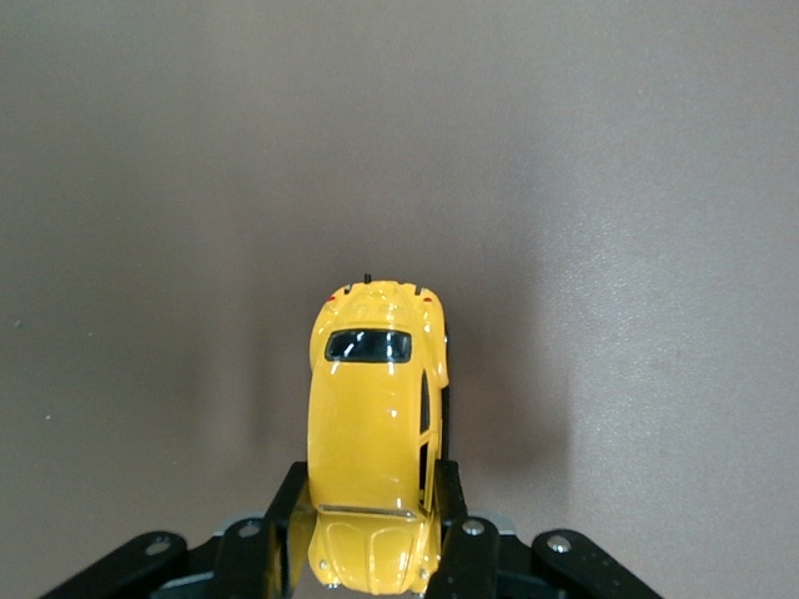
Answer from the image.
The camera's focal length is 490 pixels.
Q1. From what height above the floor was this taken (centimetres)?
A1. 16.8 centimetres

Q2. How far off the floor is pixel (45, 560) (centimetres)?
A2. 0.0 centimetres

